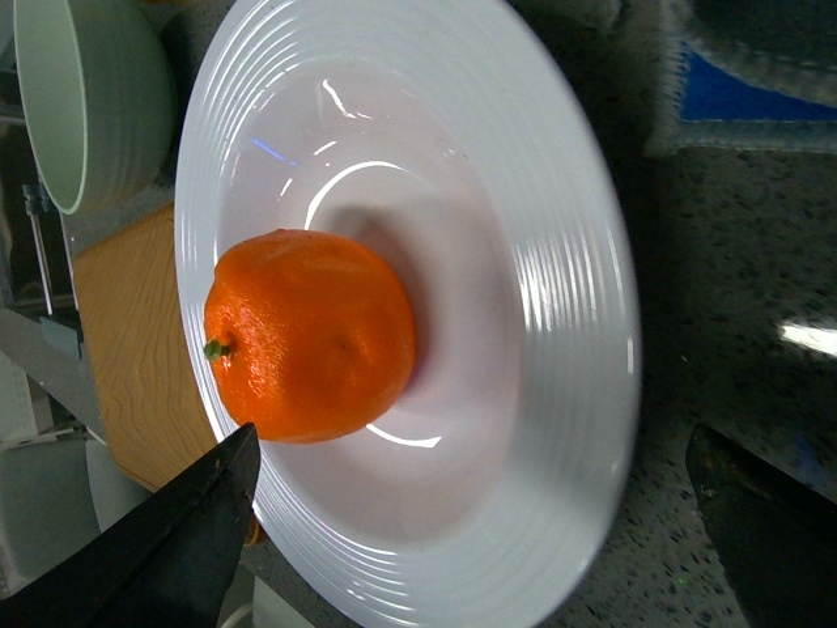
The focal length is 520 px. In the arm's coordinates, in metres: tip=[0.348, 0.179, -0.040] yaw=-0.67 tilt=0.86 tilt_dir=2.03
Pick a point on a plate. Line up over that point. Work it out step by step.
Plate: at (416, 130)
Going straight down, the gripper lands at: (540, 403)
Gap right in the image ~ -0.052 m
Gap up in the image ~ 0.066 m
Image right, in the arm's axes = (cos(yaw), sin(yaw)) = (cos(-0.67), sin(-0.67)) = (0.784, -0.621)
Image up, in the arm's axes = (-sin(yaw), cos(yaw)) = (0.621, 0.784)
Move = gap right * image right + gap up * image up = -0.052 * (0.784, -0.621) + 0.066 * (0.621, 0.784) = (0.000, 0.084) m
Target = tip + move = (0.348, 0.179) + (0.000, 0.084) = (0.348, 0.263) m
Distance to move = sqrt(0.000**2 + 0.084**2) = 0.084 m
Lined up to begin with (within 0.02 m)? 0.084 >= 0.02, so no
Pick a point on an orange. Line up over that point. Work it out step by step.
Orange: at (309, 326)
Going straight down, the gripper lands at: (540, 403)
Gap right in the image ~ -0.062 m
Gap up in the image ~ 0.011 m
Image right, in the arm's axes = (cos(yaw), sin(yaw)) = (cos(-0.67), sin(-0.67)) = (0.784, -0.621)
Image up, in the arm's axes = (-sin(yaw), cos(yaw)) = (0.621, 0.784)
Move = gap right * image right + gap up * image up = -0.062 * (0.784, -0.621) + 0.011 * (0.621, 0.784) = (-0.042, 0.047) m
Target = tip + move = (0.348, 0.179) + (-0.042, 0.047) = (0.306, 0.226) m
Distance to move = sqrt((-0.042)**2 + 0.047**2) = 0.063 m
Lined up to begin with (within 0.02 m)? 0.063 >= 0.02, so no
